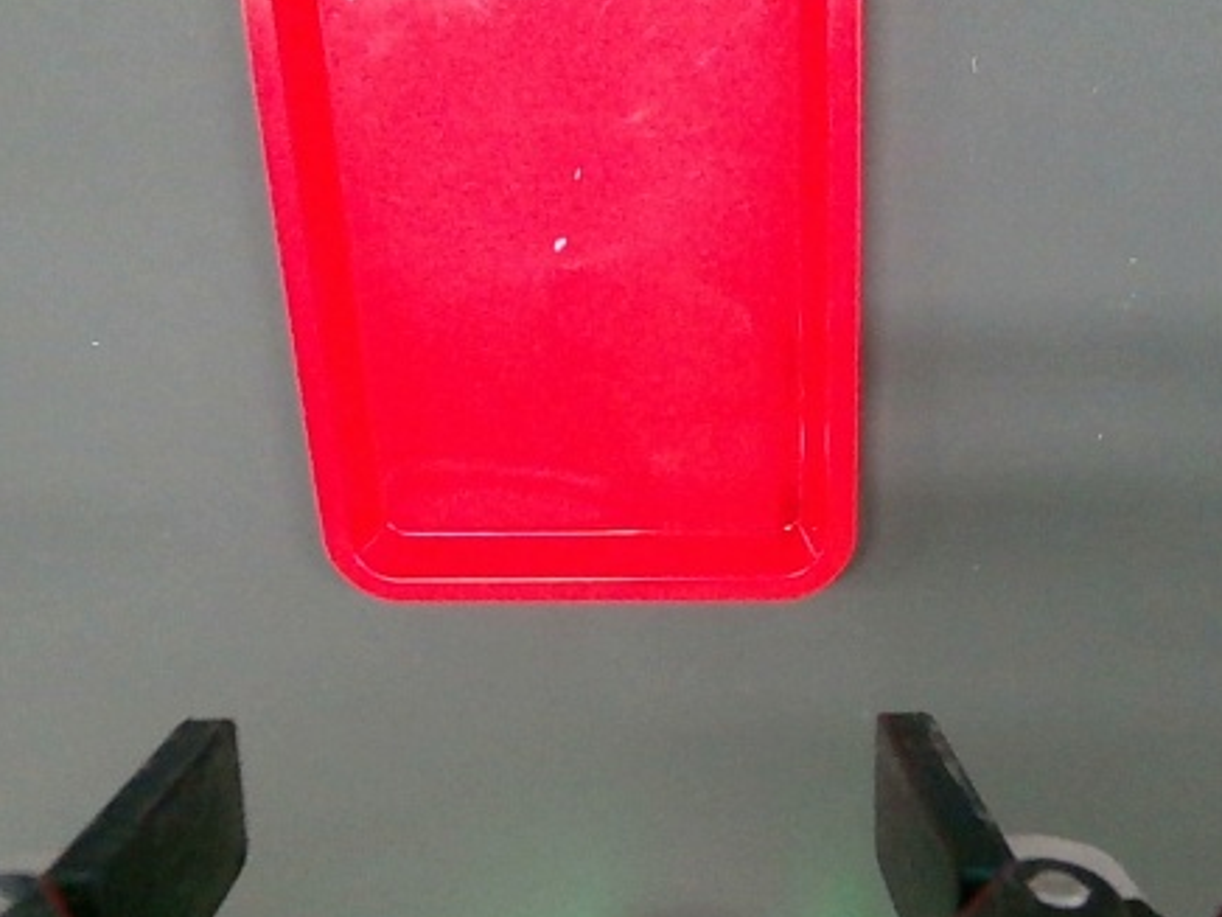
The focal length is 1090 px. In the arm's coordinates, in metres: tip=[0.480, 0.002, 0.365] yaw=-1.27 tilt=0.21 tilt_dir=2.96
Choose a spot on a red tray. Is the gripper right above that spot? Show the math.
Red tray: at (561, 105)
Spot straight below the gripper: (685, 295)
Gap right in the picture ≈ -0.056 m
Gap up in the picture ≈ 0.090 m
Picture right, in the arm's axes = (cos(yaw), sin(yaw)) = (cos(-1.27), sin(-1.27)) = (0.296, -0.955)
Picture up, in the arm's axes = (-sin(yaw), cos(yaw)) = (0.955, 0.296)
Move = gap right × picture right + gap up × picture up = -0.056 × (0.296, -0.955) + 0.090 × (0.955, 0.296) = (0.069, 0.080) m
Goal = tip + move = (0.480, 0.002) + (0.069, 0.080) = (0.549, 0.082) m
Distance to move = √(0.069² + 0.080²) = 0.106 m
Lined up (within 0.02 m)? 0.106 ≥ 0.02, so no
